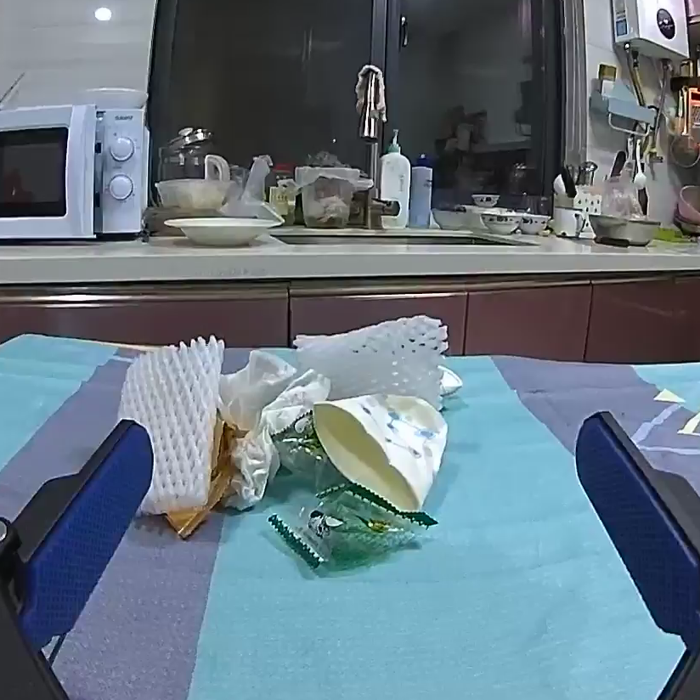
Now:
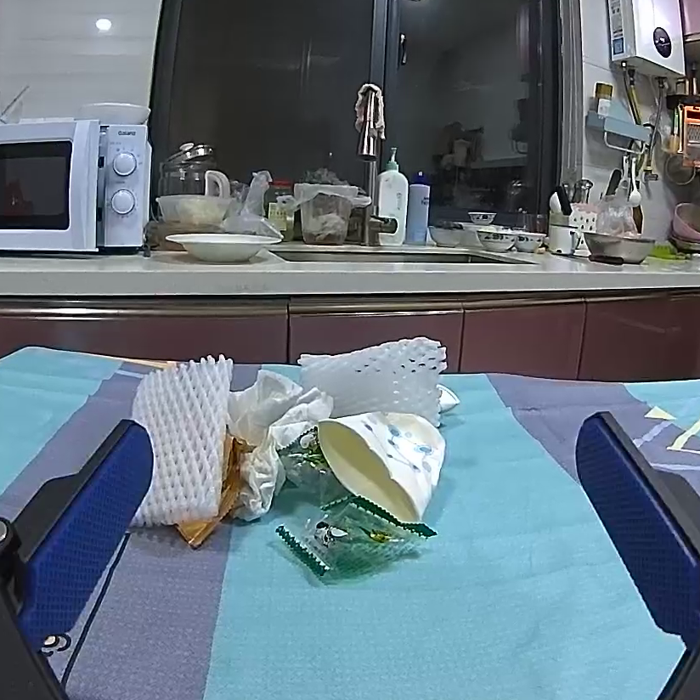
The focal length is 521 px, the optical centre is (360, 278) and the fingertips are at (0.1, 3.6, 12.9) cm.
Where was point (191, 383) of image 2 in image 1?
[181, 365]
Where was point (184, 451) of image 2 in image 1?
[173, 437]
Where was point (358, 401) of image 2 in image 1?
[356, 383]
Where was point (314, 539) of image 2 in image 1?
[308, 528]
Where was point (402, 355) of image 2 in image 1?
[401, 334]
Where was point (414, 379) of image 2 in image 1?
[415, 359]
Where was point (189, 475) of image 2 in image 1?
[177, 462]
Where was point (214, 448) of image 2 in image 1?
[203, 434]
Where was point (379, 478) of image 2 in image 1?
[377, 464]
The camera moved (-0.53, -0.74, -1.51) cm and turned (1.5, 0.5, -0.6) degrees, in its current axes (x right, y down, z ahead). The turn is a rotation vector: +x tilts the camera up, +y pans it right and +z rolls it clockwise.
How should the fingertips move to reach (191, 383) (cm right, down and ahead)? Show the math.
Match in image 1: (181, 365)
Lens distortion: small
Corrected for the turn = (181, 365) rotated by (-1.5, -0.5, 0.6) degrees = (174, 377)
Shift in x = 174 - 191 = -17 px
Pixels from centre = 174 - 360 = -186 px
Depth = (focal length · move right - pixels from centre · move ahead) / shift = (521 · (-0.53) - (-186) · (-1.51)) / (-17) = (-276.13 - 280.86) / (-17) = -556.99 / (-17) = 32.8 cm
Right of the camera ≈ -11.3 cm
Down from the camera ≈ 7.0 cm
Offset = (right, down, depth) - fingertips = (-11.3, 7.0, 32.8) - (0.1, 3.6, 12.9) = (-11.4, 3.4, 19.9) cm
Would the fingertips close on that exact spot? no
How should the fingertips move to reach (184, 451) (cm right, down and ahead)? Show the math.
Match in image 1: (173, 437)
Lens distortion: too large to triangulate
Estimated depth ≈ 29.1 cm
Right of the camera ≈ -10.7 cm
Down from the camera ≈ 10.5 cm
Offset = (right, down, depth) - fingertips = (-10.7, 10.5, 29.1) - (0.1, 3.6, 12.9) = (-10.8, 6.9, 16.2) cm
Would the fingertips close on that exact spot? no
